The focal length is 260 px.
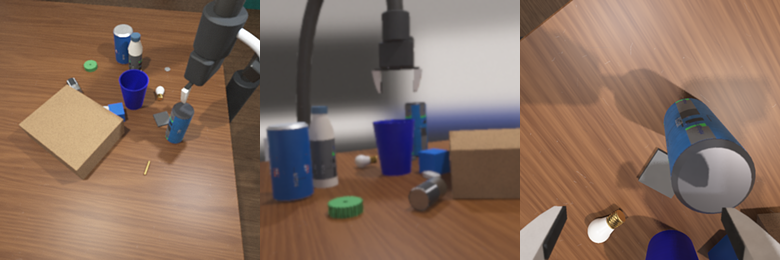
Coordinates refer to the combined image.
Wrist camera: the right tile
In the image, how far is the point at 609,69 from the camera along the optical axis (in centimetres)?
27.3

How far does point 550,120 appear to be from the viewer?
0.955 feet

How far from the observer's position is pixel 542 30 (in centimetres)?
26.2

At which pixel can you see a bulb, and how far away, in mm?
(605, 226), 307 mm

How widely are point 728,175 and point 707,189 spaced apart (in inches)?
0.63

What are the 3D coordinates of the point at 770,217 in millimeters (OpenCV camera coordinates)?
(145, 105, 317)

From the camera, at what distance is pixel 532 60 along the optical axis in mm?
271

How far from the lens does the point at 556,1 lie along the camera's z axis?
3.610 feet

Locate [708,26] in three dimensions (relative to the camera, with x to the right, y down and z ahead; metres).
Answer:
(0.058, -0.102, 0.259)

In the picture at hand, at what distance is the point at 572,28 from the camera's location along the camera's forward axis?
0.261 m

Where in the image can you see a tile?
[658,173]

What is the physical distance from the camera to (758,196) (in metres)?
0.318

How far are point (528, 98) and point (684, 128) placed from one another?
0.185 meters

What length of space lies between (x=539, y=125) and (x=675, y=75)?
16.2 cm

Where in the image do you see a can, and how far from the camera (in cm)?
(705,159), 15.8 cm

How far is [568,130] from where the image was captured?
29.5 cm
